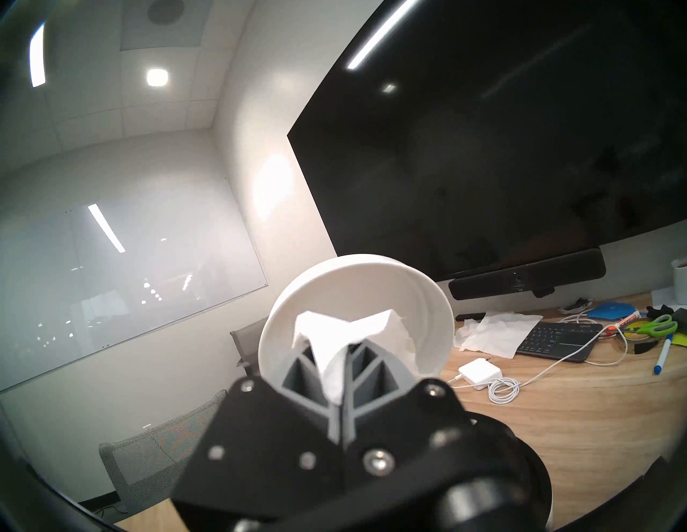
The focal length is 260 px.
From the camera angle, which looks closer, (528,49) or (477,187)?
(528,49)

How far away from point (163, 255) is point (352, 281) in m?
2.477

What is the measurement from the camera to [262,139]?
1.831 meters

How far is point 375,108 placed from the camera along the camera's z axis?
885mm

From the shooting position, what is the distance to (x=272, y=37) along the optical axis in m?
1.406

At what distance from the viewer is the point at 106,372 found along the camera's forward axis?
169.1 centimetres

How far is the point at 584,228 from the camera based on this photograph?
54.1 cm

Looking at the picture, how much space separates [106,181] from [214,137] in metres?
1.119

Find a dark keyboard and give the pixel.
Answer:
[553, 337]

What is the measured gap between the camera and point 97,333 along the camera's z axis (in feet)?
5.630

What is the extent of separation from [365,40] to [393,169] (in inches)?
18.33

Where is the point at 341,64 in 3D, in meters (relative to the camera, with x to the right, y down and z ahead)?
(-0.001, -0.771, 0.926)

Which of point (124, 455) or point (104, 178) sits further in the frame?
point (104, 178)

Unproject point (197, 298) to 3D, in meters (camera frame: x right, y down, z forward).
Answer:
(-1.266, 0.305, 2.206)

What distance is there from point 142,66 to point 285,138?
1284mm

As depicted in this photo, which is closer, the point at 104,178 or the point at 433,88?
the point at 433,88

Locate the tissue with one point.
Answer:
(334, 349)

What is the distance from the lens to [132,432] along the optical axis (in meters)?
1.678

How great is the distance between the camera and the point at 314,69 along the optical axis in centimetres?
124.2
